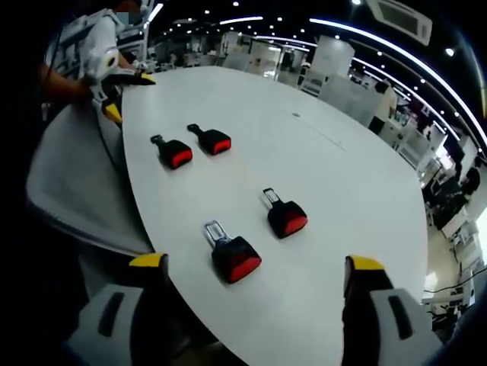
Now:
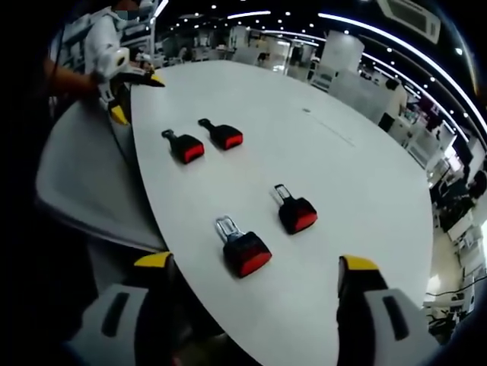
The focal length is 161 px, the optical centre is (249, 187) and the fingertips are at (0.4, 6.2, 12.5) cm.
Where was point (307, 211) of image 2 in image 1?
[297, 215]
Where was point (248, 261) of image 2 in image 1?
[238, 266]
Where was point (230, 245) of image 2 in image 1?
[218, 251]
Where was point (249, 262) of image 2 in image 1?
[238, 268]
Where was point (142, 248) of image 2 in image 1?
[130, 254]
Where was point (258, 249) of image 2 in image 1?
[247, 254]
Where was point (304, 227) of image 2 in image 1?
[294, 231]
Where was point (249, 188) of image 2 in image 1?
[238, 193]
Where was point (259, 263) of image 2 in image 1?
[249, 268]
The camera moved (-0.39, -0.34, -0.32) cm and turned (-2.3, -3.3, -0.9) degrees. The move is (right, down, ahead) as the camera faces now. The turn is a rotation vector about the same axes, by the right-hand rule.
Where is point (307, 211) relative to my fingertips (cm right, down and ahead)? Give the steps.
In image 1: (297, 215)
Lens distortion: small
Without the rotation = (297, 215) rotated by (2.3, 3.3, 0.9) degrees = (307, 210)
Parallax in y = 210 - 211 = -1 px, too small to triangulate
Estimated depth ≈ 23.0 cm
Right of the camera ≈ 8.8 cm
Down from the camera ≈ 3.7 cm
Offset = (right, down, depth) - fingertips = (8.8, 3.7, 23.0) - (0.4, 6.2, 12.5) = (8.4, -2.5, 10.5) cm
Would closing now pinch that exact spot? no
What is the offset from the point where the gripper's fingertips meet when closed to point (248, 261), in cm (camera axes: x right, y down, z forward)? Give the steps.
In image 1: (238, 266)
Lens distortion: small
Without the rotation = (238, 266) rotated by (2.3, 3.3, 0.9) degrees = (246, 258)
Parallax in y = 258 - 261 = -3 px, too small to triangulate
Estimated depth ≈ 17.6 cm
Right of the camera ≈ 0.0 cm
Down from the camera ≈ 8.8 cm
Offset = (right, down, depth) - fingertips = (0.0, 8.8, 17.6) - (0.4, 6.2, 12.5) = (-0.4, 2.6, 5.1) cm
Would closing now pinch that exact spot? no
